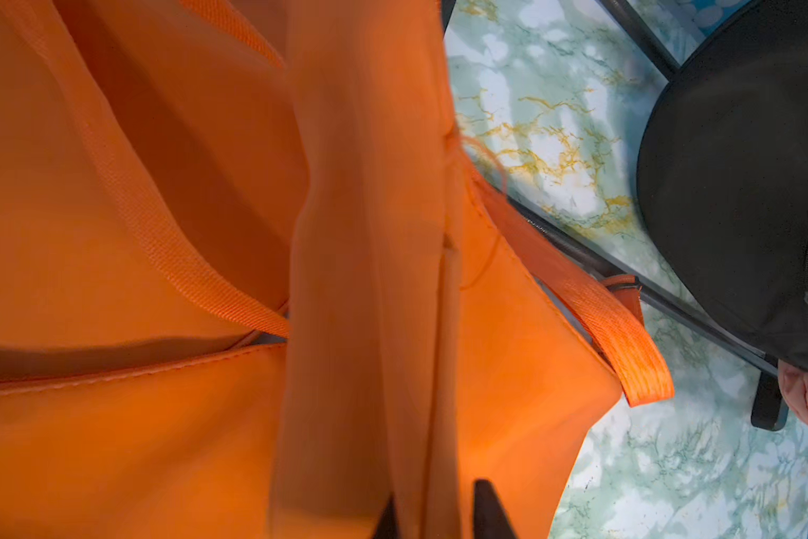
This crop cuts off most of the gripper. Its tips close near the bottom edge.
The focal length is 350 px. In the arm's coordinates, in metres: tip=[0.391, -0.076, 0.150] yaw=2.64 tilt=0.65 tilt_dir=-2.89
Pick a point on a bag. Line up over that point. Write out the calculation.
Bag: pixel (785, 192)
Spot straight below the gripper: (340, 392)
Error right in the image ~ 0.328 m
Error up in the image ~ 0.119 m
Image right, in the arm's axes = (cos(yaw), sin(yaw)) = (cos(2.64), sin(2.64)) = (-0.877, 0.481)
Image up, in the arm's axes = (-sin(yaw), cos(yaw)) = (-0.481, -0.877)
Move = error right * image right + error up * image up = 0.328 * (-0.877, 0.481) + 0.119 * (-0.481, -0.877) = (-0.345, 0.053) m
New position = tip + move = (0.391, -0.076) + (-0.345, 0.053) = (0.046, -0.023) m
Distance to move = sqrt((-0.345)**2 + 0.053**2) = 0.349 m
Lined up to begin with (within 0.02 m)? 0.349 >= 0.02, so no
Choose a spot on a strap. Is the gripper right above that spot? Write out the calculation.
Strap: pixel (235, 303)
Spot straight below the gripper: (340, 392)
Error right in the image ~ -0.047 m
Error up in the image ~ 0.047 m
Image right, in the arm's axes = (cos(yaw), sin(yaw)) = (cos(2.64), sin(2.64)) = (-0.877, 0.481)
Image up, in the arm's axes = (-sin(yaw), cos(yaw)) = (-0.481, -0.877)
Move = error right * image right + error up * image up = -0.047 * (-0.877, 0.481) + 0.047 * (-0.481, -0.877) = (0.019, -0.064) m
New position = tip + move = (0.391, -0.076) + (0.019, -0.064) = (0.410, -0.140) m
Distance to move = sqrt(0.019**2 + (-0.064)**2) = 0.067 m
Lined up (within 0.02 m)? 0.067 >= 0.02, so no
